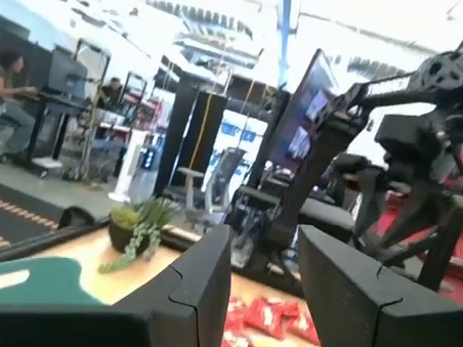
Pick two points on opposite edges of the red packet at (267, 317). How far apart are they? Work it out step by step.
True span ≈ 6.4 cm
Edges: (248, 308), (282, 325)
Apparent span = √((282 − 248)² + (325 − 308)²) = 38 px
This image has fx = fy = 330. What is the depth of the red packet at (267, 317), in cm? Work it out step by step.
Distance from the camera = focal length × true span / apparent span = 330 × 6.4 / 38 = 55.6 cm
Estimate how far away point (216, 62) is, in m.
4.506
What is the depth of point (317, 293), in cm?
8.7
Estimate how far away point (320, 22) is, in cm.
407.2
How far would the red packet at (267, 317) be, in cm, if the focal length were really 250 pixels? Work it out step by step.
Distance from the camera = focal length × true span / apparent span = 250 × 6.4 / 38 = 42.1 cm
